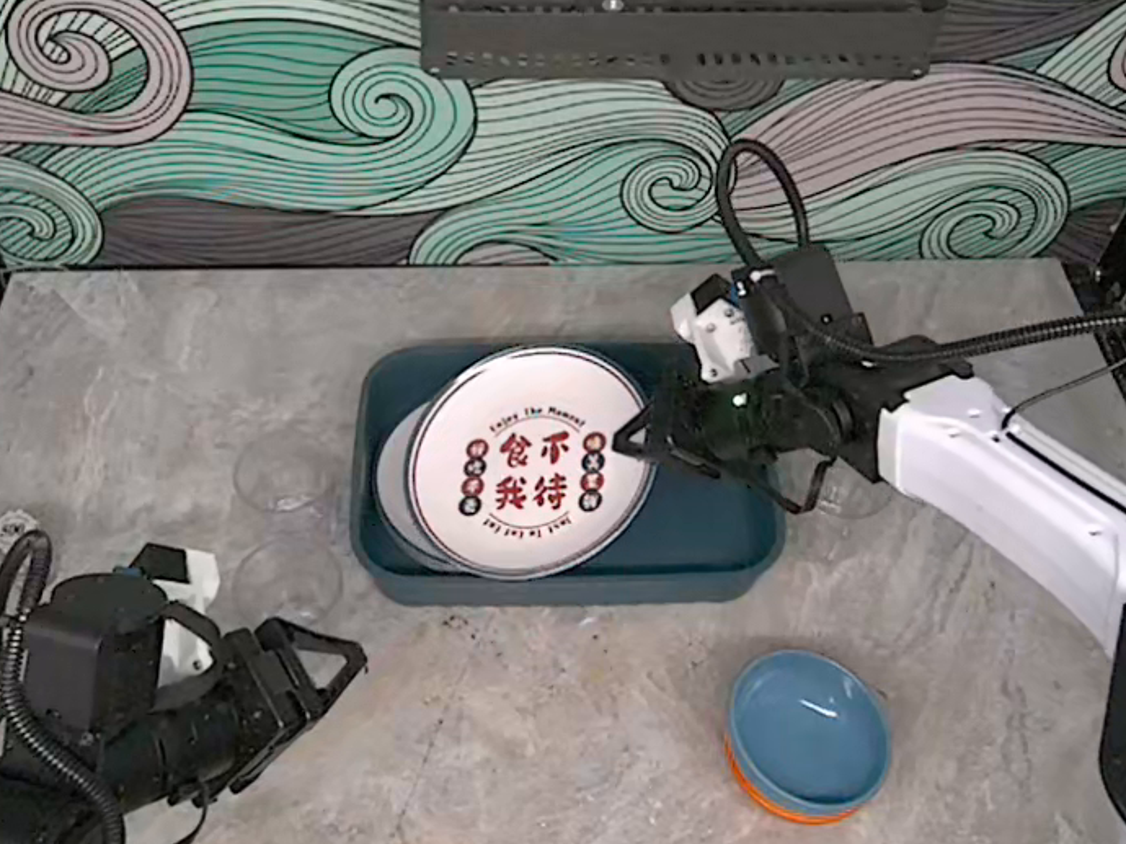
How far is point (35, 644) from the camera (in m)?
0.57
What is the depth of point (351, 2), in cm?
106.0
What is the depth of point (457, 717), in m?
0.93
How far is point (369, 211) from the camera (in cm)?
124.1
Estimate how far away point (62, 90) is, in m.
1.13
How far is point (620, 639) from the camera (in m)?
0.98
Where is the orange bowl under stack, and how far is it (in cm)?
(810, 820), 83.5 cm
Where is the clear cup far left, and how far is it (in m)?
(279, 477), 1.060 m
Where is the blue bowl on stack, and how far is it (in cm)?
(806, 730), 86.0 cm
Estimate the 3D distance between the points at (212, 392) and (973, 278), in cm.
79.6
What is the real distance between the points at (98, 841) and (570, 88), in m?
0.79
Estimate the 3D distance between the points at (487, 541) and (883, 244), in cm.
63.3
